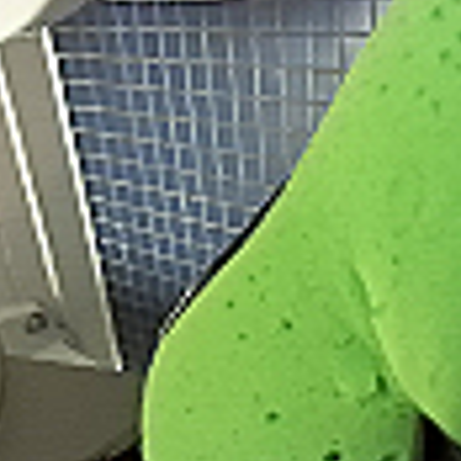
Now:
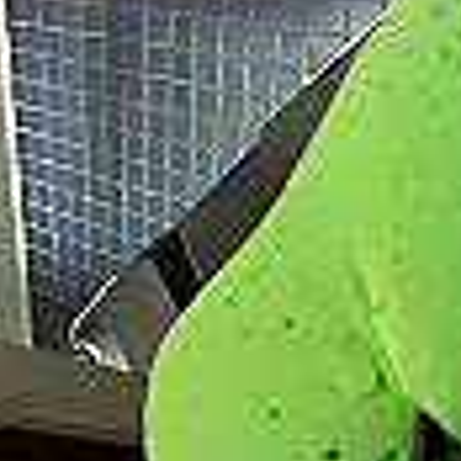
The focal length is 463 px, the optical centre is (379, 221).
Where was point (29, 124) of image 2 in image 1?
[87, 147]
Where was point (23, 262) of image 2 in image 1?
[98, 273]
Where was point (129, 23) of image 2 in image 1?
[169, 46]
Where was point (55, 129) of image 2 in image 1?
[111, 149]
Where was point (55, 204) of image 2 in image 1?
[122, 219]
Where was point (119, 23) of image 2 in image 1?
[157, 46]
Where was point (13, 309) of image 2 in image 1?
[95, 317]
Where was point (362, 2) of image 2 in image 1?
[384, 1]
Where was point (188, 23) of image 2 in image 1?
[222, 39]
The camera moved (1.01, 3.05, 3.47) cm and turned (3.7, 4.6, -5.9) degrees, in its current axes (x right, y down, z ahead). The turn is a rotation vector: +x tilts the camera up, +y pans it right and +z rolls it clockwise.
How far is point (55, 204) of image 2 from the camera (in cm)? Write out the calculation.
In image 1: (122, 219)
Lens distortion: small
Corrected for the turn = (122, 219) rotated by (-3.7, -4.6, 5.9) degrees = (71, 220)
Shift in x = 71 − 55 = 16 px
Pixels from centre = 71 − 379 = -308 px
Depth = (focal length × move right − pixels from centre × move ahead) / shift = (463 × 1.01 − (-308) × 3.47) / 16 = (467.63 − (-1068.76)) / 16 = 1536.39 / 16 = 96.0 cm
